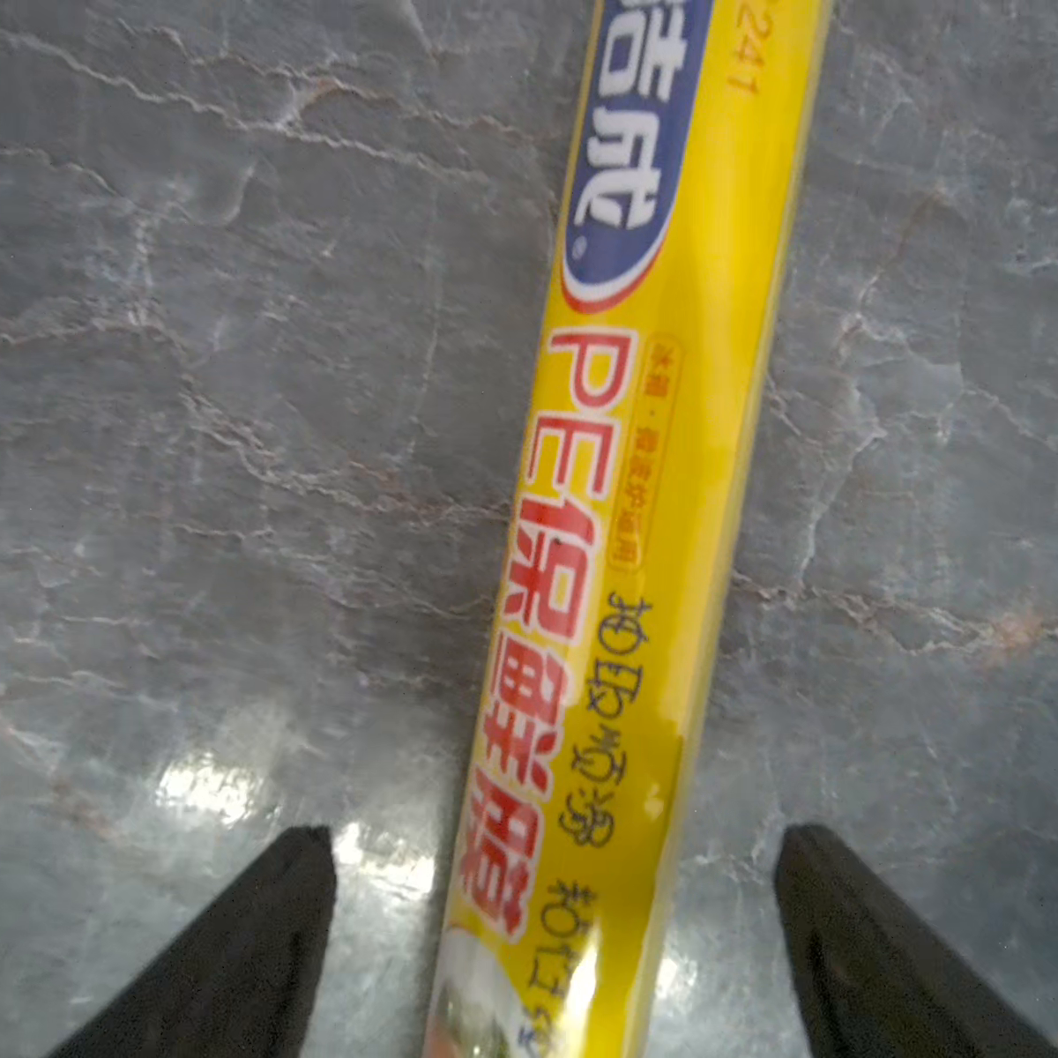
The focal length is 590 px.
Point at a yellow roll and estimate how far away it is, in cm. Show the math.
Pixel: (644, 512)
Opposite edges: (513, 509), (734, 547)
Size in the image = sqrt((734 - 513)^2 + (547 - 509)^2) = 224 px
True size ≈ 3.6 cm
Distance = focal length * true size / size in the image = 590 * 3.6 / 224 = 9.5 cm
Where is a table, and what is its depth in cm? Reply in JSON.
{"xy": [57, 459], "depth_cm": 11.1}
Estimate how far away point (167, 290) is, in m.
0.112
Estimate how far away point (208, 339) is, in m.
0.114
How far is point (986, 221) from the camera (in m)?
0.141
